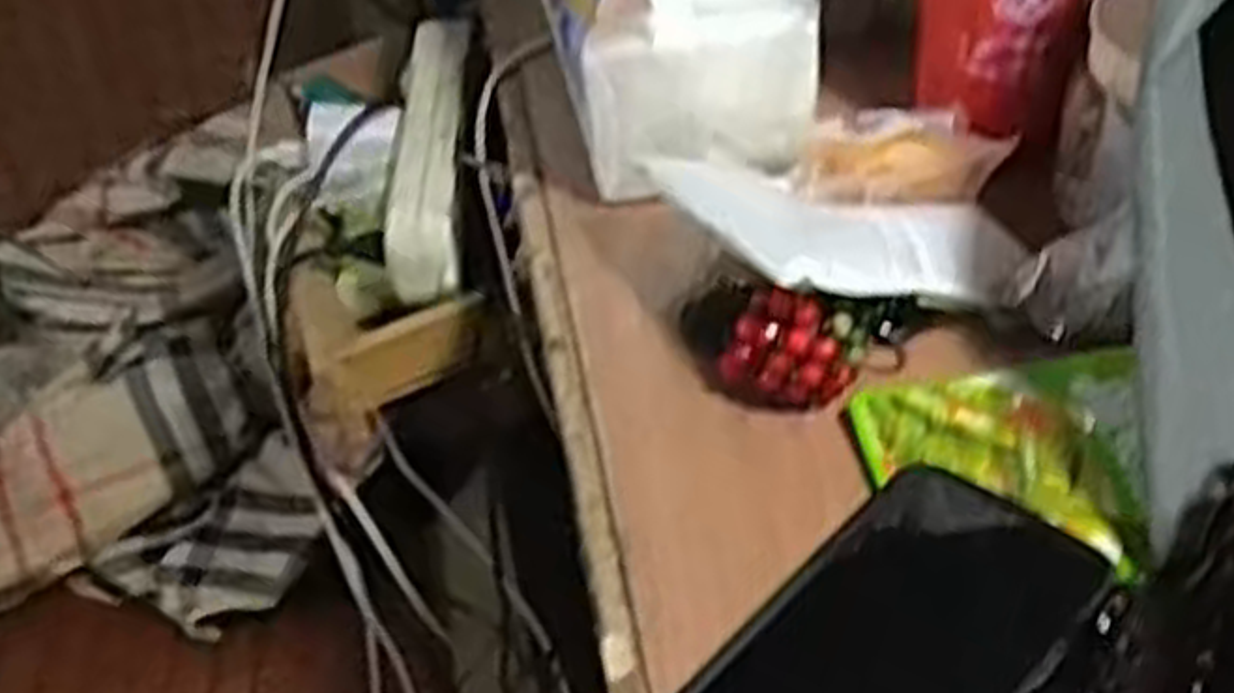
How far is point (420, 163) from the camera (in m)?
0.728
